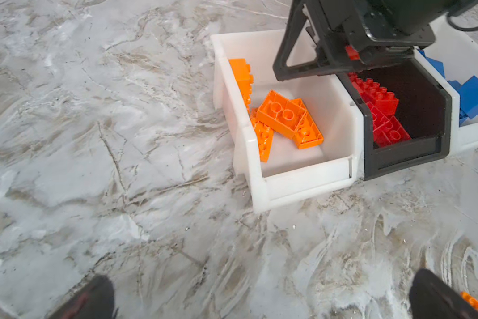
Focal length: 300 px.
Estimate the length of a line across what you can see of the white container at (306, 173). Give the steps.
Actual size ~ 18.5 cm
Edges: (263, 31), (314, 196)
Size in pixels = sqrt((314 - 263)**2 + (196 - 31)**2) = 173 px
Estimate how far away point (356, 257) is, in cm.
28.8
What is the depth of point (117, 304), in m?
0.237
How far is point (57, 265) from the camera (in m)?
0.247
